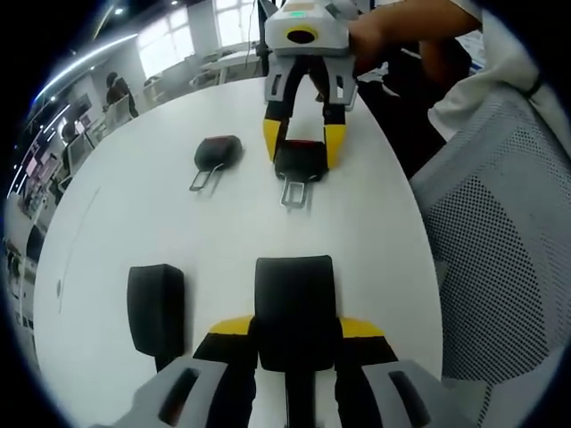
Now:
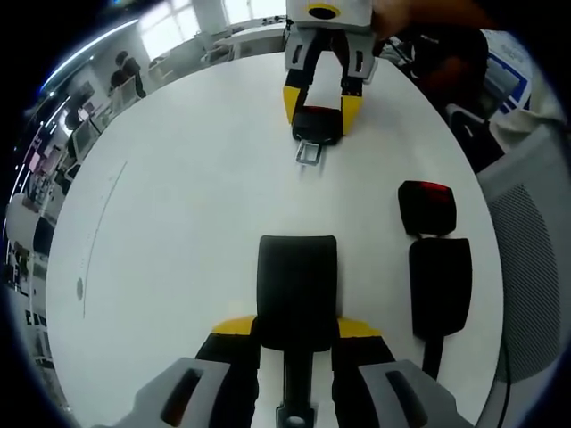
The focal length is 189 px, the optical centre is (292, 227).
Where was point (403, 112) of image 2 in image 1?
hidden
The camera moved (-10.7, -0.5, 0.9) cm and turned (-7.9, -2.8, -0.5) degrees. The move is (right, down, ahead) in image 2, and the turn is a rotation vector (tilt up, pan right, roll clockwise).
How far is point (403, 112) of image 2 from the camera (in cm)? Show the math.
Match in image 1: hidden, so can't triangulate
Depth by eye ≈ 21.4 cm
